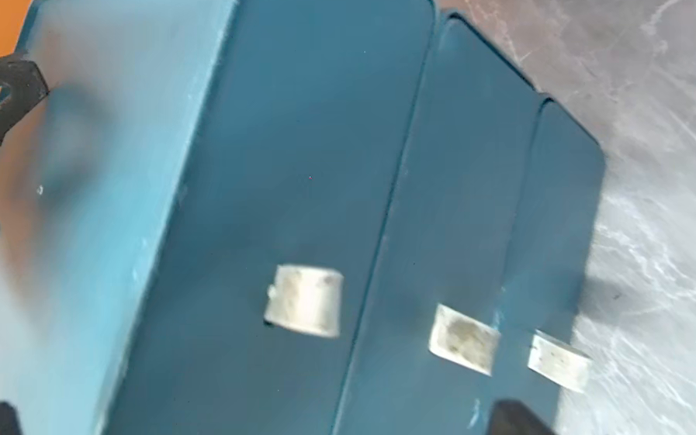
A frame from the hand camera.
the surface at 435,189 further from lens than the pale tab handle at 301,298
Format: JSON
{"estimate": true}
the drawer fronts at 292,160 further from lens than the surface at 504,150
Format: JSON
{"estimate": false}
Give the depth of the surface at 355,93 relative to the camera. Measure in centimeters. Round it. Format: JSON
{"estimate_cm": 14}
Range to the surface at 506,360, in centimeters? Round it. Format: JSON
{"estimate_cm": 23}
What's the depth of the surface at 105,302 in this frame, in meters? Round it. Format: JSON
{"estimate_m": 0.13}
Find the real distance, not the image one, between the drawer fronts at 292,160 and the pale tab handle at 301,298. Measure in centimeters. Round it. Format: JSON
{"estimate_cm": 3}
